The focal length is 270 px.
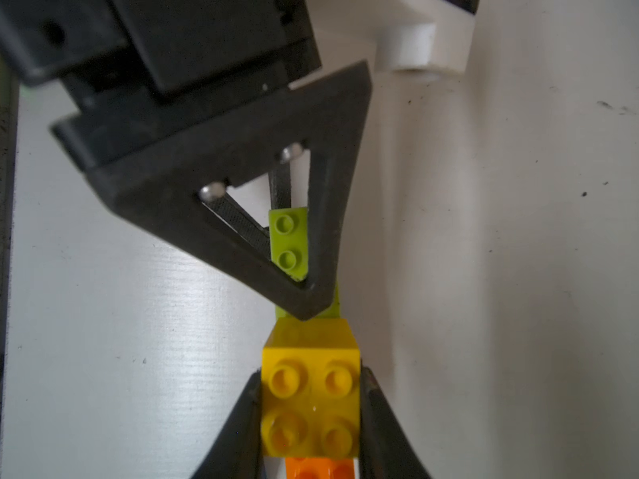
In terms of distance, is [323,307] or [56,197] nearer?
[323,307]

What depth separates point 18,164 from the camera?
0.587 feet

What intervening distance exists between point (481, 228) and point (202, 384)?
218 millimetres

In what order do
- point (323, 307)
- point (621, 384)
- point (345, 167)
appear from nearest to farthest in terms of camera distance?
point (345, 167) < point (323, 307) < point (621, 384)

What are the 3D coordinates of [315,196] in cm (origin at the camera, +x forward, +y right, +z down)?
(8.4, -0.2, -1.3)

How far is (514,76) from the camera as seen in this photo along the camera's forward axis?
0.20 meters

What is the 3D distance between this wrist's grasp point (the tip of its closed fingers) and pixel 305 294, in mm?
31

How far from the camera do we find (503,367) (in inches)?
7.61

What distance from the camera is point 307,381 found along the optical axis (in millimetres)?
85

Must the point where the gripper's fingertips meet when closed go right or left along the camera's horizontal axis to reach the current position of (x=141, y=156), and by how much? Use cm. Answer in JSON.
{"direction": "left", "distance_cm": 3.2}

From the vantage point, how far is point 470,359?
0.19 metres

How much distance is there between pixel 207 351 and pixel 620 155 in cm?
31.7

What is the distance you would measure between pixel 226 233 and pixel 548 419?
24.6cm

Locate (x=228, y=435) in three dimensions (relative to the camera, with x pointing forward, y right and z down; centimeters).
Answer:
(6.7, -2.3, 4.6)

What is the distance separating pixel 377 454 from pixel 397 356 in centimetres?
13.0

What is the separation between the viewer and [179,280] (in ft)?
0.60

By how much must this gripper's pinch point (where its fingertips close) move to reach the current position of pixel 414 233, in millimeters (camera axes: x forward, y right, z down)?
(97, 71, -53)

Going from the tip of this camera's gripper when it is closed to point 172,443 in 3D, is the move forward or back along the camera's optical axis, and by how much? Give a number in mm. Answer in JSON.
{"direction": "forward", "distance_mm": 82}

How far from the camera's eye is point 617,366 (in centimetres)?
19.8

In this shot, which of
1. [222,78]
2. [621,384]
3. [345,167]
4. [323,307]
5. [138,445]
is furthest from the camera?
[621,384]

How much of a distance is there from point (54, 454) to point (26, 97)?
0.23 metres

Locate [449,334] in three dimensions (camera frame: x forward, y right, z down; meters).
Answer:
(0.192, 0.089, 0.061)

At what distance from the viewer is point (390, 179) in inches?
7.58

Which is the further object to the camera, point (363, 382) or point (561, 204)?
point (561, 204)

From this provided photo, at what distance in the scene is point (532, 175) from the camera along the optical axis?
0.20m

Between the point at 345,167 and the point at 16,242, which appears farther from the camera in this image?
the point at 16,242

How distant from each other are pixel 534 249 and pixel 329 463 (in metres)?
0.19
